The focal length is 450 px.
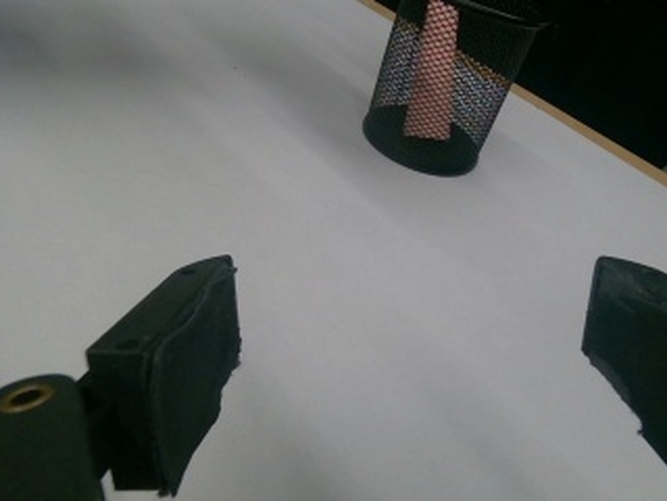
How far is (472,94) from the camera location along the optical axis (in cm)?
25.2

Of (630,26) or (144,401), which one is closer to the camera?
(144,401)

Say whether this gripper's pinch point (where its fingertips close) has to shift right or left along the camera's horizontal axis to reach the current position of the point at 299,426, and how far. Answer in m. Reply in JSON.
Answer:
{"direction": "left", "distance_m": 0.029}

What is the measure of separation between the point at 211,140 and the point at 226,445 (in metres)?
0.168

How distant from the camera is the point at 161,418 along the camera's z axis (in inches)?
2.56

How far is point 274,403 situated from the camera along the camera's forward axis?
0.488 ft

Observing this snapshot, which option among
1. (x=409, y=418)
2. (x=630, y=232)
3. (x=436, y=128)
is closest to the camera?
(x=409, y=418)

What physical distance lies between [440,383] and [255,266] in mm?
88

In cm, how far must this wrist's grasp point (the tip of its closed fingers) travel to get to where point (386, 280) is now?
9.0

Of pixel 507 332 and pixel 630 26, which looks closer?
pixel 507 332

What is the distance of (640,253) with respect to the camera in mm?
268

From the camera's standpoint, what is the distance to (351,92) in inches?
13.44

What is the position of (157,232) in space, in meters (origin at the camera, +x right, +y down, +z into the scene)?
(-0.073, -0.007, 0.194)

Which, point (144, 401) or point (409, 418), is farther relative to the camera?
point (409, 418)

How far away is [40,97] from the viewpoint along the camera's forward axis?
24.8cm

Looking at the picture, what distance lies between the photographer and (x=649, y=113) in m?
1.553

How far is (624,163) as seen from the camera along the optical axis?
0.373 meters

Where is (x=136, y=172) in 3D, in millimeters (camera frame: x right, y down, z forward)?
(-92, -37, 220)

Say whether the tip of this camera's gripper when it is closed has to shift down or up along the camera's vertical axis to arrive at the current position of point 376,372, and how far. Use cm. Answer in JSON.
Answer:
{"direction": "down", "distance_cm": 3.6}

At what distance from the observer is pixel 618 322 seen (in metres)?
0.080

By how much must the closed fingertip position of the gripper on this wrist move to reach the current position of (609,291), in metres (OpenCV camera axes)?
(0.035, -0.001, -0.028)

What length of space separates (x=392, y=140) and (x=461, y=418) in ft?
0.572

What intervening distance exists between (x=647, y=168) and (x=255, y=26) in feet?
1.271

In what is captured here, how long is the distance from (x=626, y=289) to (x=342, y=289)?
0.124 m

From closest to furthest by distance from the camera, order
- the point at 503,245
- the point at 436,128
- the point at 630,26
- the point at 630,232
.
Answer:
the point at 503,245
the point at 436,128
the point at 630,232
the point at 630,26

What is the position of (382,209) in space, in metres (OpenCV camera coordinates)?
(0.027, -0.022, 0.241)

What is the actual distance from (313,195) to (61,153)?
0.117 metres
